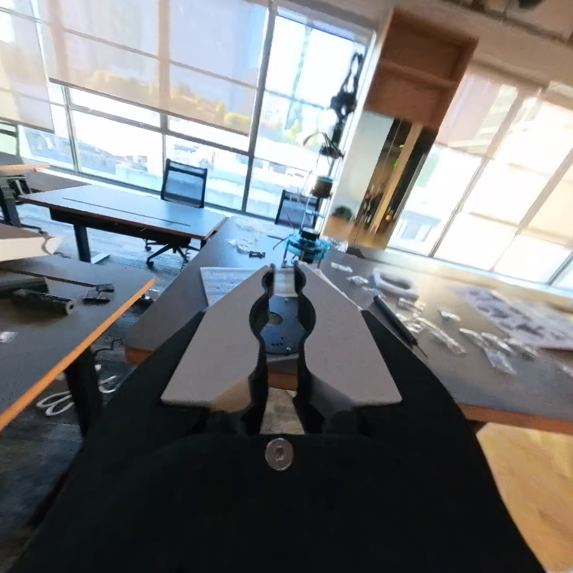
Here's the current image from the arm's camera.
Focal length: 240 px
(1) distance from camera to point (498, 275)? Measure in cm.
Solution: around 428.6 centimetres
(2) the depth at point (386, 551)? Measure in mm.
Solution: around 38 millimetres
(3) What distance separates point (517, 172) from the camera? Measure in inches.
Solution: around 141.8 inches
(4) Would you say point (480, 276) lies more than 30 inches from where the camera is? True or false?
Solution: true
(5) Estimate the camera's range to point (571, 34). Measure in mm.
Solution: around 2660 millimetres
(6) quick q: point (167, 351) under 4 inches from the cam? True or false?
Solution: true
